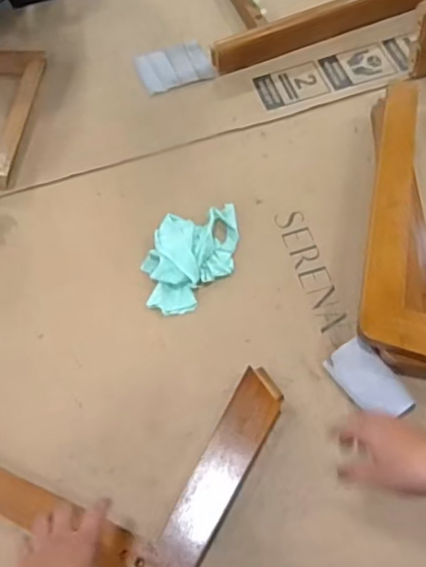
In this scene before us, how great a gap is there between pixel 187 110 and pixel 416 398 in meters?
0.618

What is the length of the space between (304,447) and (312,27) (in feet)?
2.285

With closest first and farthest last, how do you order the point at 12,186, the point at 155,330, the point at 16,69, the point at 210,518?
the point at 210,518
the point at 155,330
the point at 12,186
the point at 16,69

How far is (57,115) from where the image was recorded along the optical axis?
40.35 inches

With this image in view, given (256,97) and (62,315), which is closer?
(62,315)

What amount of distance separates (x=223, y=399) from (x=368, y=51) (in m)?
0.698

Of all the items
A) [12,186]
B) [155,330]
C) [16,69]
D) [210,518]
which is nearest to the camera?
[210,518]

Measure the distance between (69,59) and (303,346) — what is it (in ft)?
2.399

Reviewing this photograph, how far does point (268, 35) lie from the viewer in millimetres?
993

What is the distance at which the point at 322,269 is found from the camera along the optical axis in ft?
2.877

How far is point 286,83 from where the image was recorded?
1031mm

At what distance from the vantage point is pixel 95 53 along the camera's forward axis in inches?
43.48

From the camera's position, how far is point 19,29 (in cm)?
114.7

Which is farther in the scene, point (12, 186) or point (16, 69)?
point (16, 69)

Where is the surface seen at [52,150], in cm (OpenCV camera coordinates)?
(-28.6, -23.7, 98.1)

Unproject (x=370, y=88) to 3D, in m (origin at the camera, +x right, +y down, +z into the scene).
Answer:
(0.281, -0.349, 1.006)

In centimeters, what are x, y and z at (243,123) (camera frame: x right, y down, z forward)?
(5.3, -28.4, 99.3)

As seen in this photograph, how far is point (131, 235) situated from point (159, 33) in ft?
1.569

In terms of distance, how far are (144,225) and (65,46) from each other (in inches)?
18.51

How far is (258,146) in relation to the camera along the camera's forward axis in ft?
3.201

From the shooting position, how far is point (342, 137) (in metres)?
0.978

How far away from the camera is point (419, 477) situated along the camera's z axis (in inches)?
19.27

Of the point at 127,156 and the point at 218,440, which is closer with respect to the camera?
the point at 218,440
